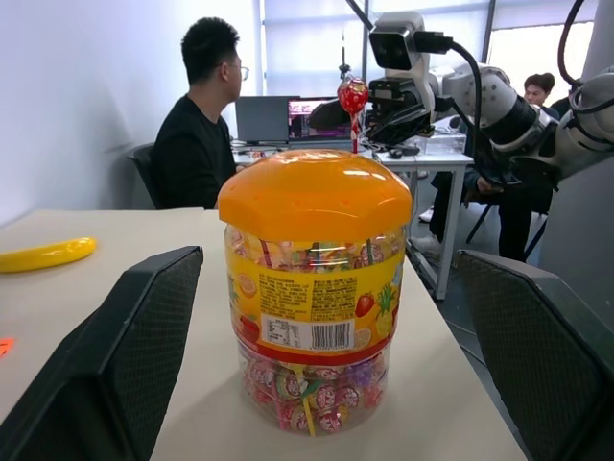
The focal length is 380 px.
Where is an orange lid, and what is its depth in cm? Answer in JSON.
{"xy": [305, 194], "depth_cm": 22.3}
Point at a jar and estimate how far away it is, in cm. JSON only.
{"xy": [317, 218], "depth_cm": 22.1}
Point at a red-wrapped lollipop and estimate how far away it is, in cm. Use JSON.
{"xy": [352, 91], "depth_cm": 33.0}
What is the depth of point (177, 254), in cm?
8.9
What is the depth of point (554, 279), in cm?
7.3
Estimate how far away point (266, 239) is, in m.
0.232
